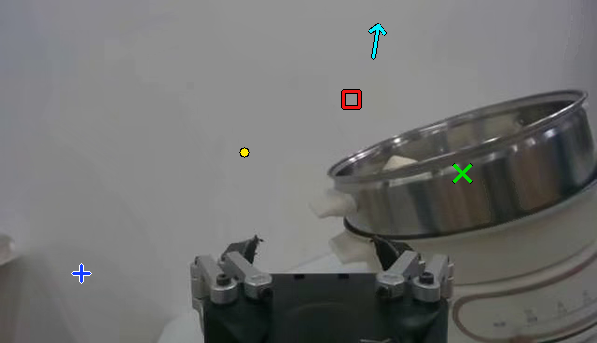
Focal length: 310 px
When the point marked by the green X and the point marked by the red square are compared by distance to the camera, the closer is the point marked by the green X.
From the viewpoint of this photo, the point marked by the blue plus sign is 608 mm away.
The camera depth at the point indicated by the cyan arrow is 647 mm.
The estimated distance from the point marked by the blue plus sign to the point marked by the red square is 655 mm.
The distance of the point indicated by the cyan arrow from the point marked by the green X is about 500 mm.
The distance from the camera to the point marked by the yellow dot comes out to 629 mm.
